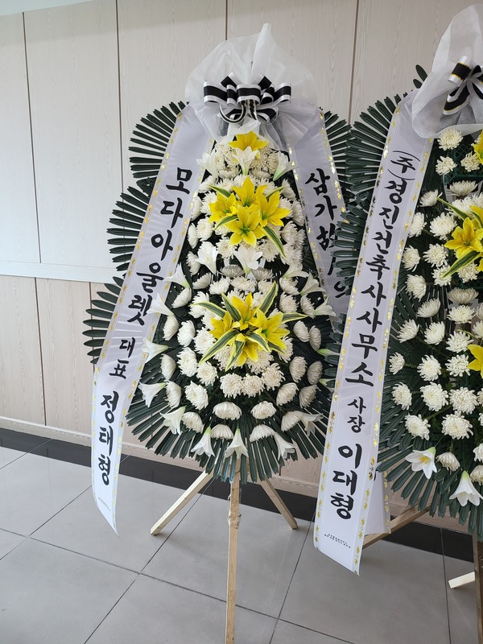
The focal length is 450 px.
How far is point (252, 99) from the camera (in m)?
1.445
